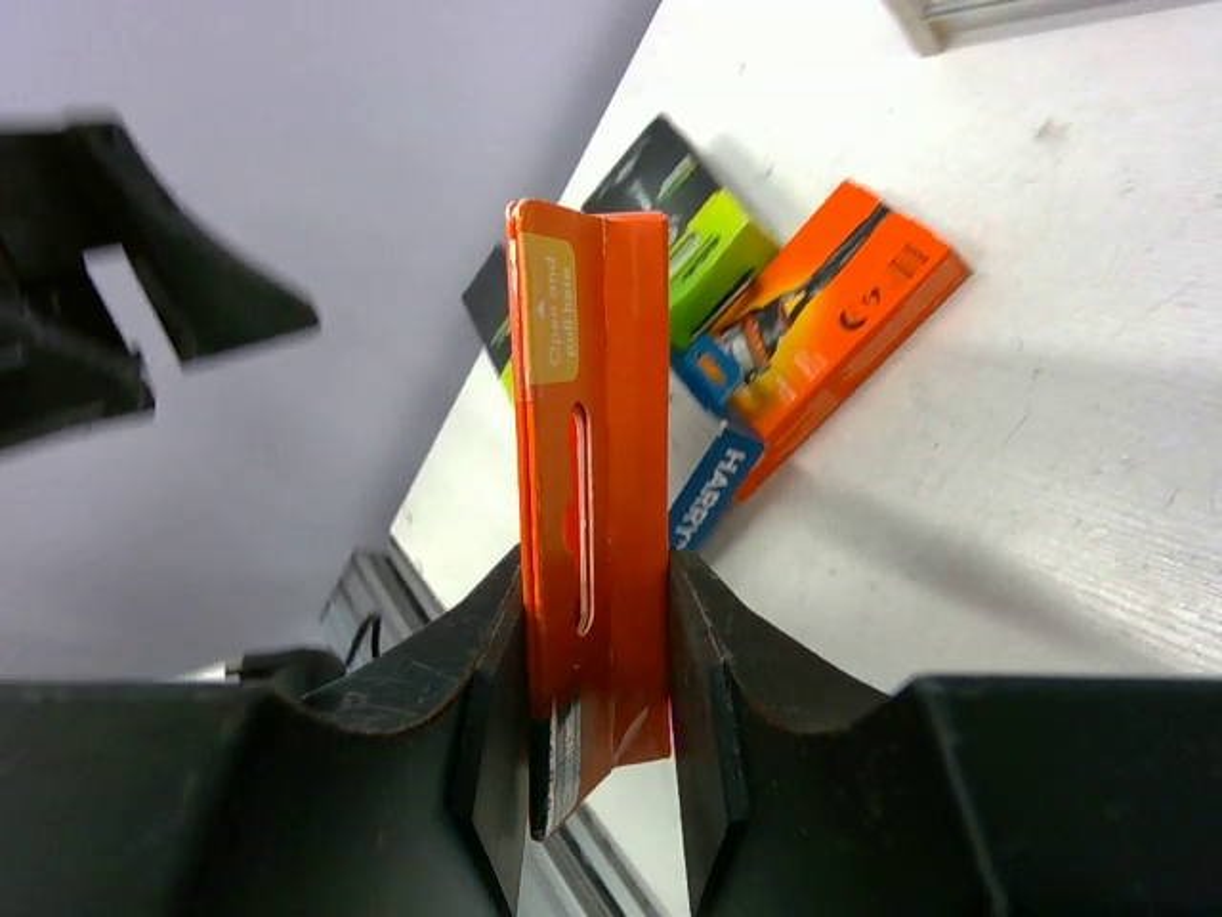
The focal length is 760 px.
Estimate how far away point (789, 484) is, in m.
0.418
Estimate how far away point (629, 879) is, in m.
0.400
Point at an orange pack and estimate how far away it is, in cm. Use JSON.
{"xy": [587, 276], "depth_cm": 11.7}
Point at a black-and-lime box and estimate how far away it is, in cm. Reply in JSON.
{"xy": [718, 247], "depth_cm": 45.4}
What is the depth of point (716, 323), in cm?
47.3
